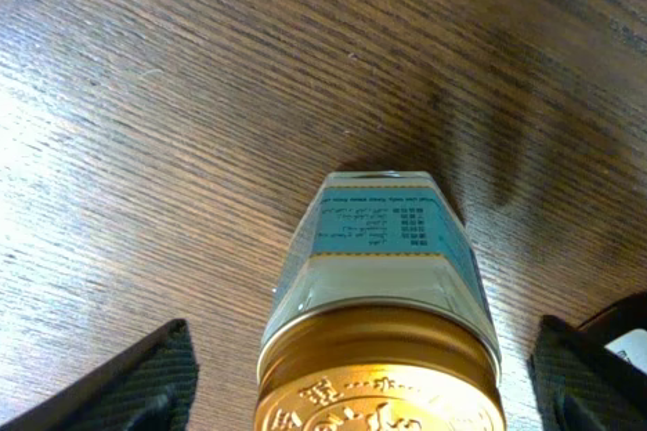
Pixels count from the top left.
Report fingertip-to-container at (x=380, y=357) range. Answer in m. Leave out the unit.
0.027
